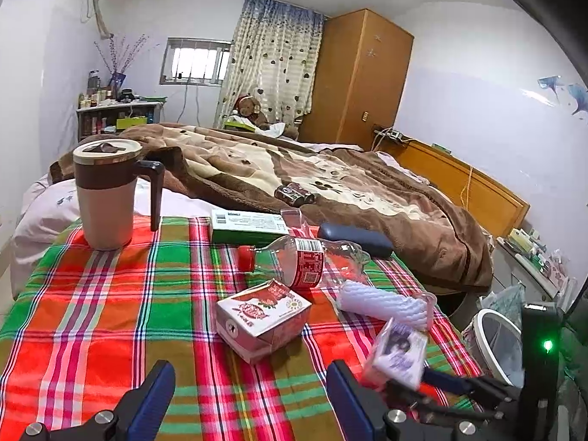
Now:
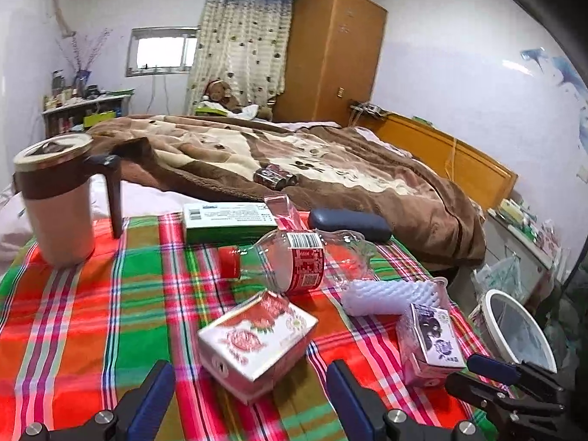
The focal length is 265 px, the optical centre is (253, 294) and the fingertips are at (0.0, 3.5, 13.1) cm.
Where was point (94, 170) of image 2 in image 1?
[142, 172]
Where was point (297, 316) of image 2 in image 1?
[295, 300]
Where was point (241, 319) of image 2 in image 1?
[251, 297]
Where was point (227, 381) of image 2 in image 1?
[235, 341]
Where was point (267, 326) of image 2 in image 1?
[271, 304]
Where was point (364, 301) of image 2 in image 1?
[352, 298]
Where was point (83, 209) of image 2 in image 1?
[128, 203]
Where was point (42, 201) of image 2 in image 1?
[95, 192]
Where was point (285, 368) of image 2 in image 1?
[282, 339]
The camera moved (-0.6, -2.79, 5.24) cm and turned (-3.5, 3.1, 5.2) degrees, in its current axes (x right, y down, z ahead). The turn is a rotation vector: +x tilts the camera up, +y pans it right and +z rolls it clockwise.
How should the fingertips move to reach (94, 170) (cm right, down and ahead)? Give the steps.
Same point in image 1: (142, 172)
Lens distortion: too large to triangulate
Depth by eye ~ 19.4 cm
Right of the camera ~ -14.9 cm
Down from the camera ~ -11.6 cm
Offset = (right, down, depth) - fingertips = (-14.9, -11.6, 19.4) - (0.0, 3.5, 13.1) = (-14.9, -15.1, 6.3) cm
Between the fingers? no
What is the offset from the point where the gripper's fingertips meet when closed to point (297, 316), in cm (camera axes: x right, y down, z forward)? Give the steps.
Same point in image 1: (295, 300)
Lens distortion: small
With the camera's turn undone = (295, 300) rotated by (3.5, -3.1, -5.2) degrees = (280, 281)
Shift in y = 281 - 316 = -35 px
Pixels from centre = 281 - 294 = -13 px
Depth = (focal length * move down - pixels from centre * move ahead) / shift = (265 * (-2.79) - (-13) * 5.24) / (-35) = (-739.35 - (-68.12)) / (-35) = -671.23 / (-35) = 19.2 cm
Right of the camera = (x - centre x) * depth / focal length = (297 - 253) * 19.2 / 265 = 3.2 cm
Down from the camera = (y - centre y) * depth / focal length = (316 - 294) * 19.2 / 265 = 1.6 cm
Offset = (right, down, depth) - fingertips = (3.2, 1.6, 19.2) - (0.0, 3.5, 13.1) = (3.2, -1.9, 6.1) cm
Between the fingers? no
